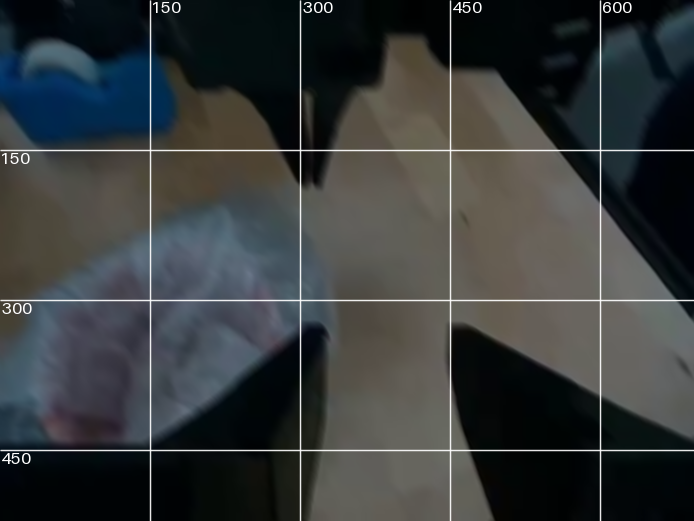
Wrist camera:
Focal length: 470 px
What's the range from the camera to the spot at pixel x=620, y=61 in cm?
Close to 156.6 cm.

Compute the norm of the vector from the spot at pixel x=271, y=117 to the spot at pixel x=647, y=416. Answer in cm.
Looks like 25.6 cm.

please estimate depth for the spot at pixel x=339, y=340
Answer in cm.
The depth is 28.0 cm.

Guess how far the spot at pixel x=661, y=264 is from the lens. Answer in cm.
Depth: 30.6 cm.

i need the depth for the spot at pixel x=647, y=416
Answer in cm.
I'd estimate 25.6 cm.

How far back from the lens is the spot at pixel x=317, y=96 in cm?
Roughly 21.5 cm from the viewpoint.

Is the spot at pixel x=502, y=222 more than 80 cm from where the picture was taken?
No

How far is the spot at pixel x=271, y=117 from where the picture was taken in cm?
It's roughly 22.9 cm from the lens.

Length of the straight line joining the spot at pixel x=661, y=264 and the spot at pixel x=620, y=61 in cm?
Roughly 159.3 cm.

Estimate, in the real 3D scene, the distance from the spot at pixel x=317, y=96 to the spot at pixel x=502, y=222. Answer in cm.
Estimated: 17.1 cm.

